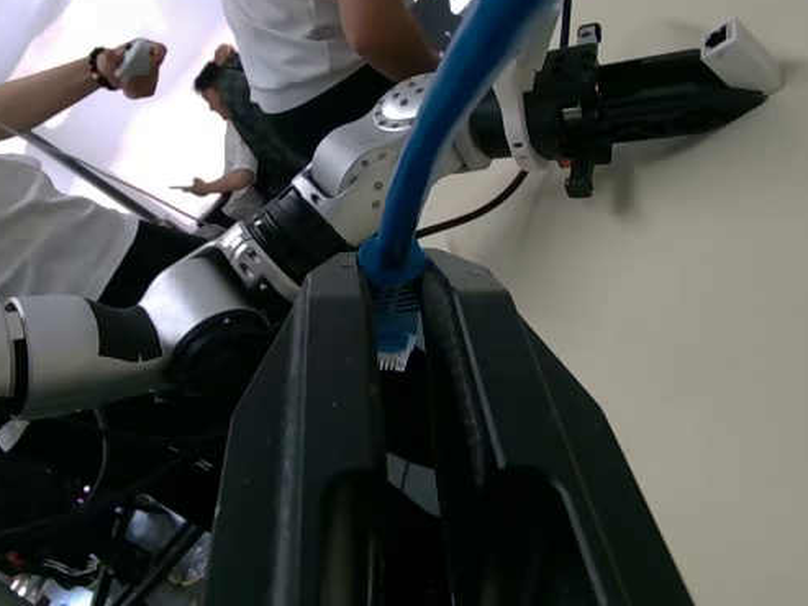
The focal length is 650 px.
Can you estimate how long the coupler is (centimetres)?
4.1 cm

